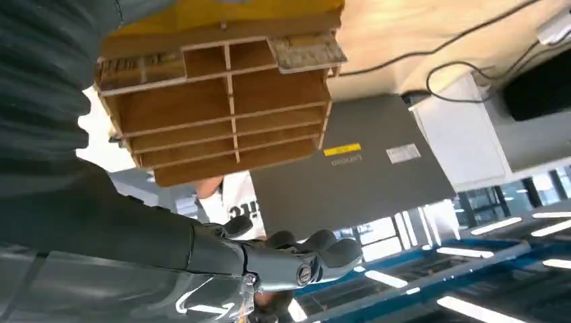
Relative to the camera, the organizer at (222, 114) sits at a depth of 28.1 cm.
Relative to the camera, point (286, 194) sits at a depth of 50.0 cm.
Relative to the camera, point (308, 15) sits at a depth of 23.6 cm.
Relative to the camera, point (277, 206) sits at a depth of 48.9 cm.
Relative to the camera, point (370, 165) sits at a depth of 54.2 cm.
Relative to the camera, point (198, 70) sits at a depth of 23.6 cm.
